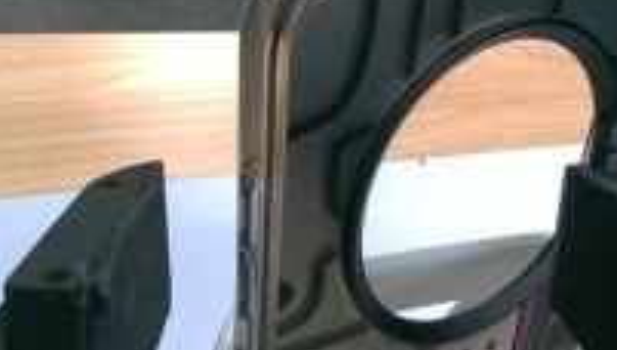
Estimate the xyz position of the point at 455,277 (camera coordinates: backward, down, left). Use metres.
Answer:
(-0.119, 0.018, -0.026)

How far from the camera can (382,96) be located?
0.09 metres

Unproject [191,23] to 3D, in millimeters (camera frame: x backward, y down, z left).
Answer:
(-1346, -304, 234)

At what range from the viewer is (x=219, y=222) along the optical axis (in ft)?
0.80

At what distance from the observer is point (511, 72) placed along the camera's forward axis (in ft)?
1.27

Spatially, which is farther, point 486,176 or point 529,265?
point 486,176

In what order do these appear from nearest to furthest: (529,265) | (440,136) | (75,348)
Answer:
(75,348)
(529,265)
(440,136)

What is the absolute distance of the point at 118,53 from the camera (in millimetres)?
308

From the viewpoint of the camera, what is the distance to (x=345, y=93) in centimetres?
8.6

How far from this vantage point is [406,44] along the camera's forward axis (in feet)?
0.29

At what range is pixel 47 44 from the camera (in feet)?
0.98

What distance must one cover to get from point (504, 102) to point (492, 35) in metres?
0.29

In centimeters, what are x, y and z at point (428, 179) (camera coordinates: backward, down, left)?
(-28.7, 0.2, -5.1)

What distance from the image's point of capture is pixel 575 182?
9.8 centimetres

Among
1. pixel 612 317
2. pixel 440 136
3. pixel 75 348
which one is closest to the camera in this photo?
pixel 75 348

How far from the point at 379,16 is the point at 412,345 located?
0.196 ft

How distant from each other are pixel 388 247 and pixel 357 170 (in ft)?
0.56

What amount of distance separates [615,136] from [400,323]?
0.04 meters

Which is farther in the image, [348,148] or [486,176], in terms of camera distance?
[486,176]

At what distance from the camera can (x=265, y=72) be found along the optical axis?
0.08 m

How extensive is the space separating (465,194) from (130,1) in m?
1.19

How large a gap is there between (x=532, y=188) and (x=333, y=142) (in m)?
0.23

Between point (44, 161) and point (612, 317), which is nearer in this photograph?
point (612, 317)
